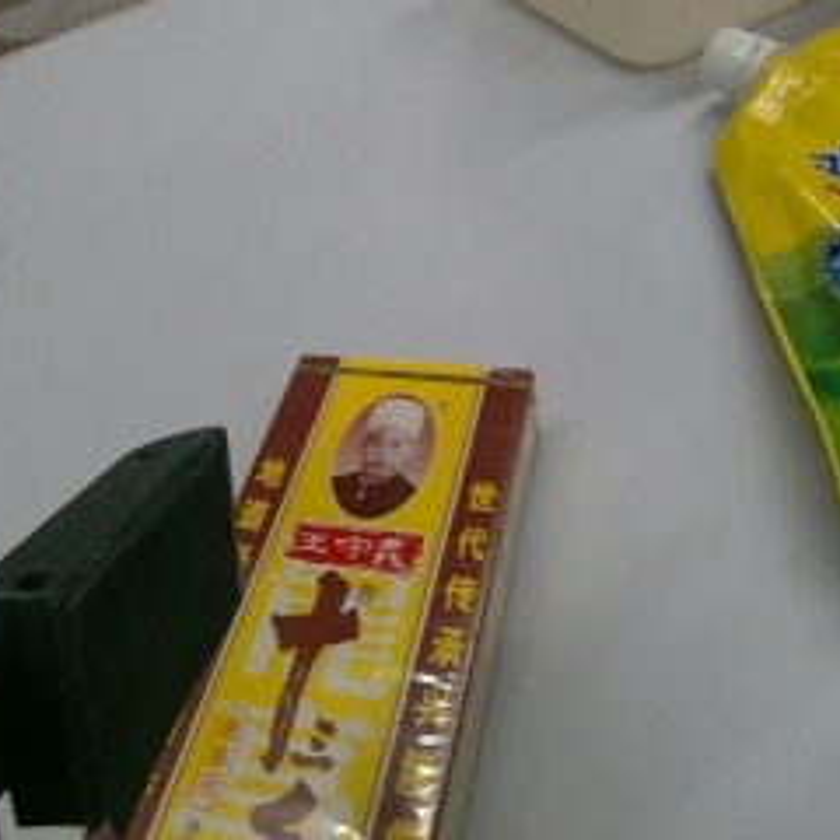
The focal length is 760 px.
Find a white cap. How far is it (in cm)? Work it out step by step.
Position in the image: (740, 50)
Edges: (708, 44), (756, 72)
Apparent size = sqrt((756 - 708)^2 + (72 - 44)^2) = 56 px
Real size: about 1.9 cm
Distance = focal length * real size / apparent size = 760 * 1.9 / 56 = 25.8 cm
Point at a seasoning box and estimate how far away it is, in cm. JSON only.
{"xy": [327, 726], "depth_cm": 13.2}
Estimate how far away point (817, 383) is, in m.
0.169
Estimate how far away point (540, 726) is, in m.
0.150
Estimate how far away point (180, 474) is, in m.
0.083
